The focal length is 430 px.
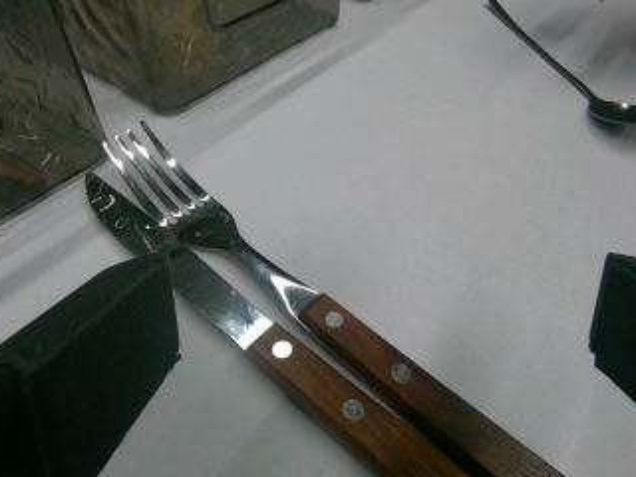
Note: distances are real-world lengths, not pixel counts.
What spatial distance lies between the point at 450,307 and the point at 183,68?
0.531 ft

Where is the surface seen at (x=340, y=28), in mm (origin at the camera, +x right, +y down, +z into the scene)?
(16, -141, 288)

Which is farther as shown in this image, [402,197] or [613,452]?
[402,197]

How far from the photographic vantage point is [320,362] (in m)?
0.13

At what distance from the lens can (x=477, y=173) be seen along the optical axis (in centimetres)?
20.3

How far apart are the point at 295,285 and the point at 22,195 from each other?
0.11 metres

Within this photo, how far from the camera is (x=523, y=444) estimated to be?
0.12 m

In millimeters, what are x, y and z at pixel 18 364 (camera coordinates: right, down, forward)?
(-36, 15, 55)

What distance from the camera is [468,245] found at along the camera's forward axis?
0.17 m

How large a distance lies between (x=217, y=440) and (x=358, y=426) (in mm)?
41

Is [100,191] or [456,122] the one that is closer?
[100,191]

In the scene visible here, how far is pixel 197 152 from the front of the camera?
0.20 metres

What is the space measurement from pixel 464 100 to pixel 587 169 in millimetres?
76

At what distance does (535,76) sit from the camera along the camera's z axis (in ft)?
0.87

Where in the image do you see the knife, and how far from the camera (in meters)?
(221, 307), 0.145 meters

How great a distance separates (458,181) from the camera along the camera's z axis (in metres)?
0.20

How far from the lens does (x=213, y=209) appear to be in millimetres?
176

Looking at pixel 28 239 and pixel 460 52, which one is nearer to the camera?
pixel 28 239
